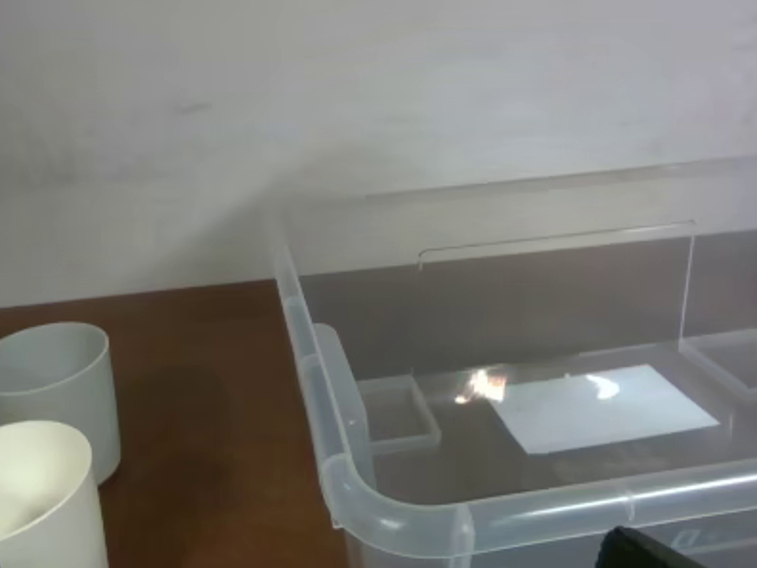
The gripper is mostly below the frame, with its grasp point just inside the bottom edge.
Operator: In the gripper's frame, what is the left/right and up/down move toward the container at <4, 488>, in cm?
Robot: Aligning the claw with the container at <4, 488> in the gripper's own frame takes 14.2 cm left and 11.7 cm down.
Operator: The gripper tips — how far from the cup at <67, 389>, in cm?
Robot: Straight-line range from the fingertips to the cup at <67, 389>: 26.3 cm.
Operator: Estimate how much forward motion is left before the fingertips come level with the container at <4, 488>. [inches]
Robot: The approach-axis offset between the TCP and the container at <4, 488> is 6.4 in.
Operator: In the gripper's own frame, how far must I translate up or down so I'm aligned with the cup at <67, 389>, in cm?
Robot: In the end effector's frame, the vertical correction needed to align with the cup at <67, 389> is 9.2 cm down.
